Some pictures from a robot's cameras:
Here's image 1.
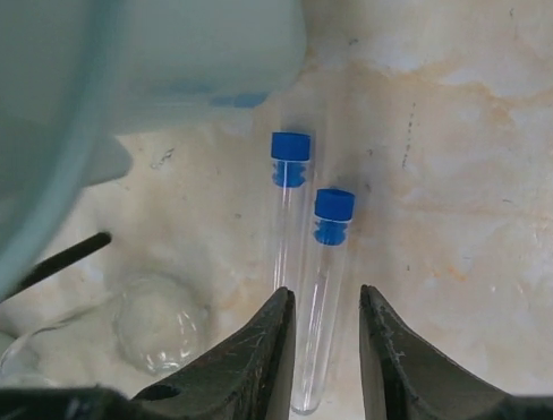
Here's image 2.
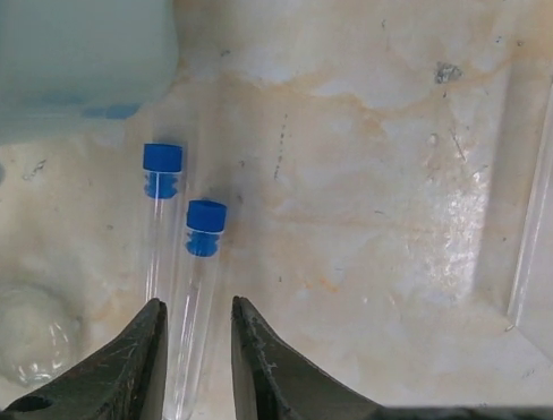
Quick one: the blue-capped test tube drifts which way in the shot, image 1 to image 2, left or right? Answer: left
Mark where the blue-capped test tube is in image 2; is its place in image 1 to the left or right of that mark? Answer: right
